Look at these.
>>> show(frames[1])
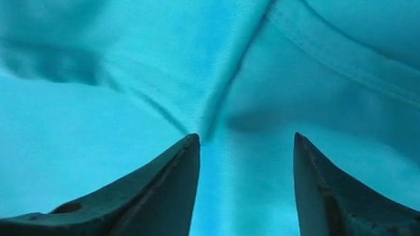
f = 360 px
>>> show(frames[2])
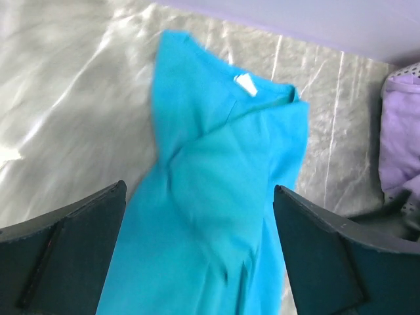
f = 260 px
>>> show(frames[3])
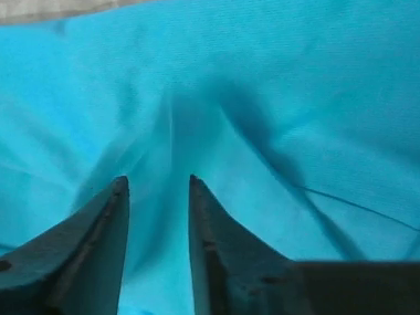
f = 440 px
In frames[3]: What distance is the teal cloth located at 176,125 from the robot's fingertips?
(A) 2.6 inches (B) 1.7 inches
A
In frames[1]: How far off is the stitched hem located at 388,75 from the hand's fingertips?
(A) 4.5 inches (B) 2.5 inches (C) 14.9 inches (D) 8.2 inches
B
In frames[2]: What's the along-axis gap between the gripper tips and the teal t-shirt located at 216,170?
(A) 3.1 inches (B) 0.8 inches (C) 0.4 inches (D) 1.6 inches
A
